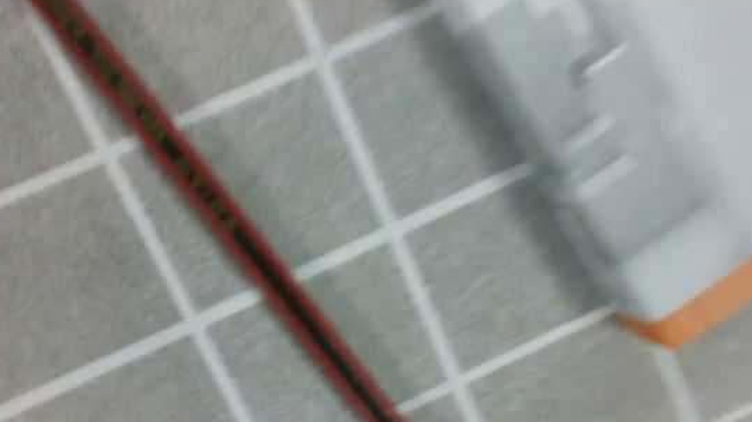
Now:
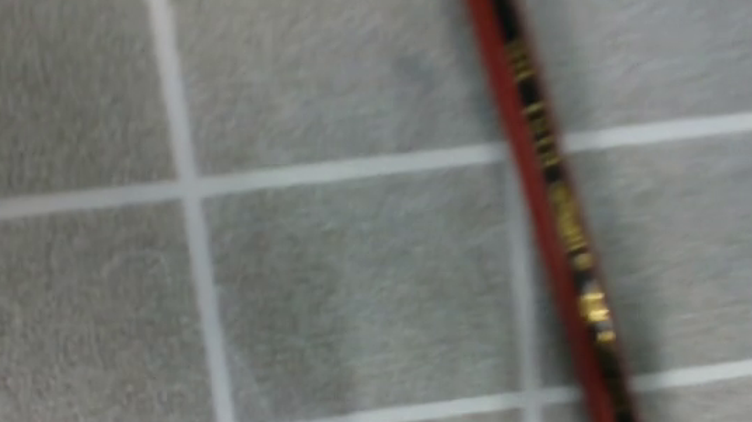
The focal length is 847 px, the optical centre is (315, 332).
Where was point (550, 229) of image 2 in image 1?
[58, 13]
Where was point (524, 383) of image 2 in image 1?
[99, 143]
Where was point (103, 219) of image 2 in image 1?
out of view
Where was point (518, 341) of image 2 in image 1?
[80, 111]
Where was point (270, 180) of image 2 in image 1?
out of view
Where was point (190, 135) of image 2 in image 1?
out of view
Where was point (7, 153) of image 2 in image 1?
out of view
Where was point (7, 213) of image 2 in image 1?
out of view
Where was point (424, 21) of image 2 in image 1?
out of view
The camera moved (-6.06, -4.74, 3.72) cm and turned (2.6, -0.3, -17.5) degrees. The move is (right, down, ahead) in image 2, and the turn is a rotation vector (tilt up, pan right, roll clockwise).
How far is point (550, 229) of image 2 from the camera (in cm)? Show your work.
In image 1: (58, 13)
Lens distortion: small
Without the rotation = (58, 13) rotated by (-2.6, 0.3, 17.5) degrees = (167, -4)
Disparity in x = 167 - 550 = -383 px
Pixels from centre = 167 - 315 = -148 px
Depth = (focal length × move right - pixels from centre × move ahead) / disparity = (847 × (-6.06) - (-148) × 3.72) / (-383) = (-5132.82 - (-550.56)) / (-383) = -4582.26 / (-383) = 12.0 cm
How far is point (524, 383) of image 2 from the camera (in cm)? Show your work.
In image 1: (99, 143)
Lens distortion: small
Without the rotation = (99, 143) rotated by (-2.6, 0.3, 17.5) degrees = (166, 128)
Disparity in x = 166 - 524 = -358 px
Pixels from centre = 166 - 315 = -149 px
Depth = (focal length × move right - pixels from centre × move ahead) / disparity = (847 × (-6.06) - (-149) × 3.72) / (-358) = (-5132.82 - (-554.28)) / (-358) = -4578.54 / (-358) = 12.8 cm
